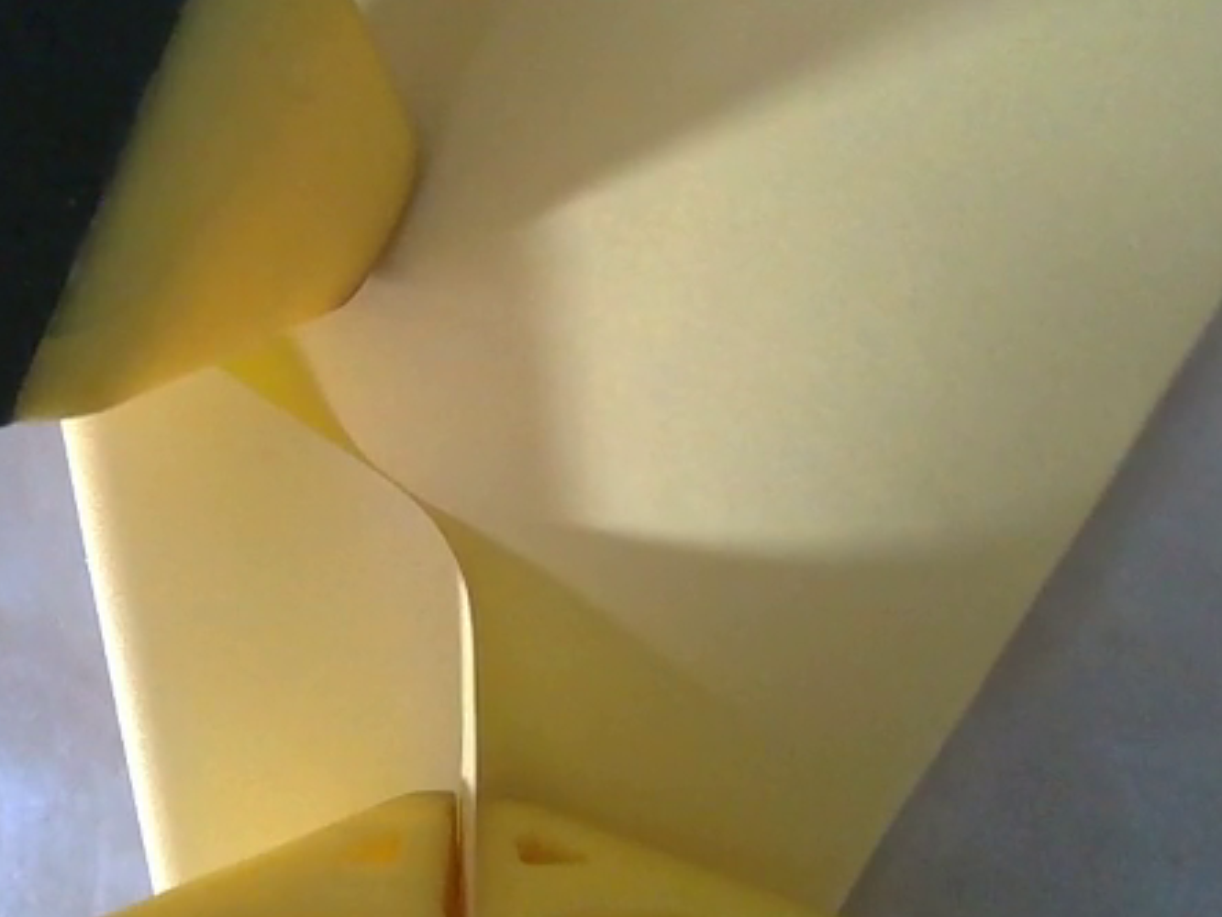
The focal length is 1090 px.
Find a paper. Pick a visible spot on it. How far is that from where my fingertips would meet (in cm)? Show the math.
Where the fingertips would meet: at (464, 847), depth ≈ 9.3 cm
Paper: at (871, 111), depth ≈ 7.7 cm
Ahead = object depth - fingertip depth = 7.7 - 9.3 = -1.6 cm
Right of the fingertips ≈ 2.9 cm
Down from the fingertips ≈ -5.9 cm
Distance = √(ahead² + right² + down²) = √((-1.6)² + 2.9² + (-5.9)²) = 6.8 cm
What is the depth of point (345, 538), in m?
0.100
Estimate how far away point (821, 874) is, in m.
0.081
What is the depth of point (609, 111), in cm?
8.7
